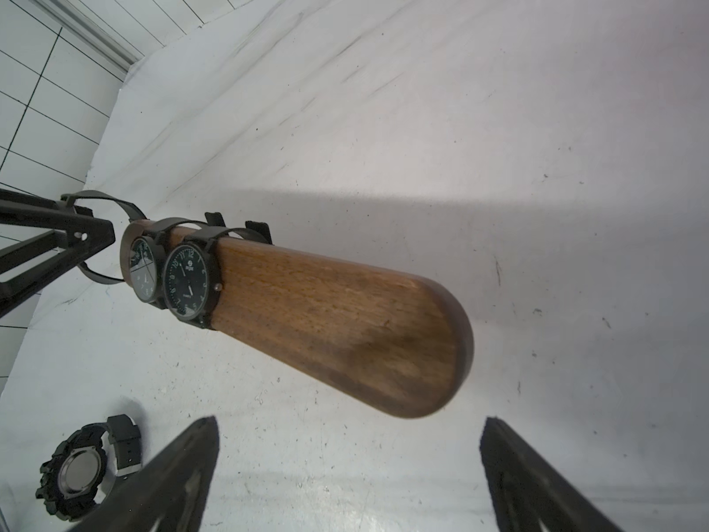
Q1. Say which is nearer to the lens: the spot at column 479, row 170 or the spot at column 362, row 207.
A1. the spot at column 479, row 170

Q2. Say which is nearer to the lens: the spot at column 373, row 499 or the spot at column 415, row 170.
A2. the spot at column 373, row 499

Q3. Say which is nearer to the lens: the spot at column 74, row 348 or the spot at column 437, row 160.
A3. the spot at column 437, row 160

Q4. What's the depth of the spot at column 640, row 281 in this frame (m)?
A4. 0.177m

